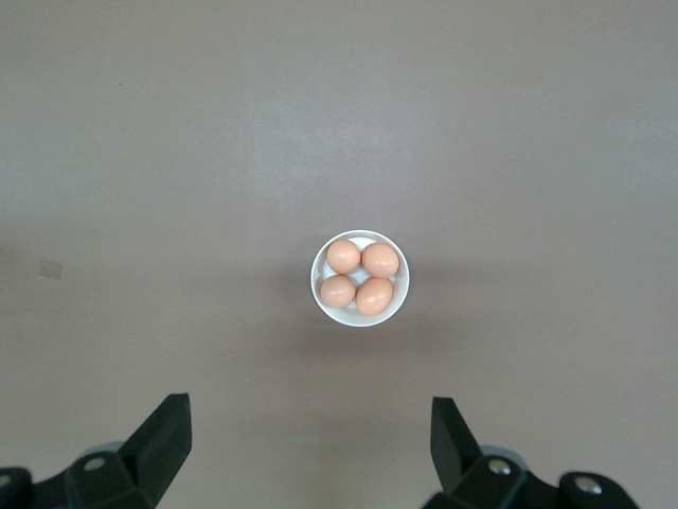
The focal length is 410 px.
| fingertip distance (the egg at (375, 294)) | 34 centimetres |
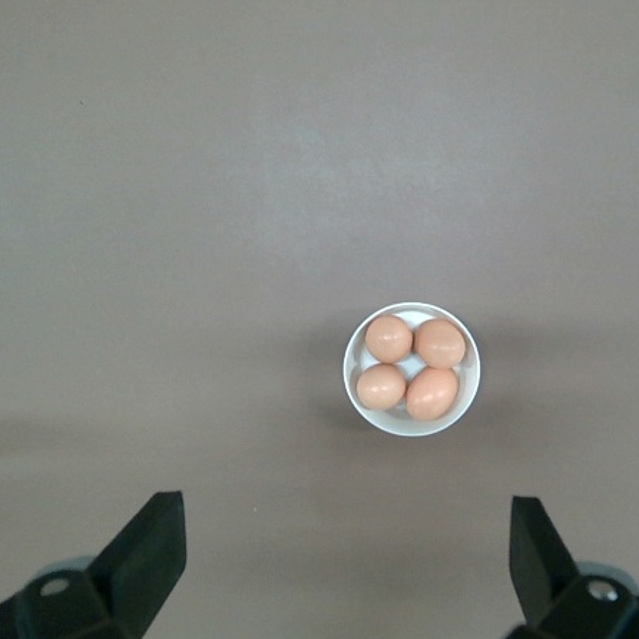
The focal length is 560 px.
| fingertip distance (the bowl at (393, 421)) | 34 centimetres |
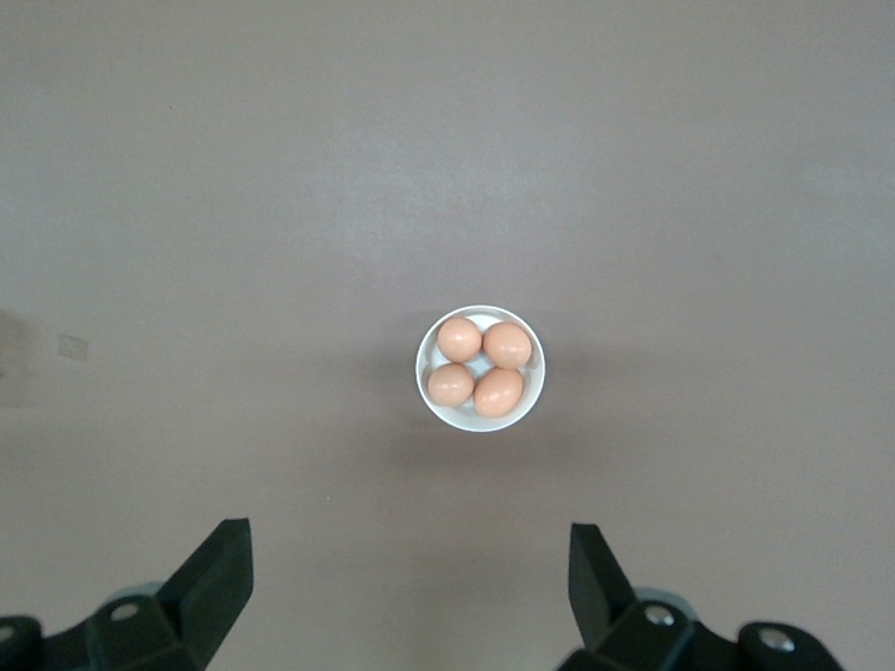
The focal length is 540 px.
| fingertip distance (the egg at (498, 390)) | 35 centimetres |
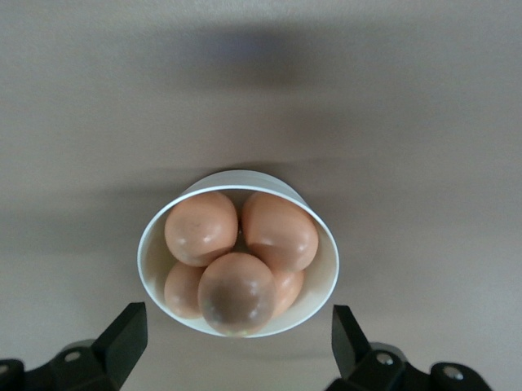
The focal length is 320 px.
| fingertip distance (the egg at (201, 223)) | 5 centimetres |
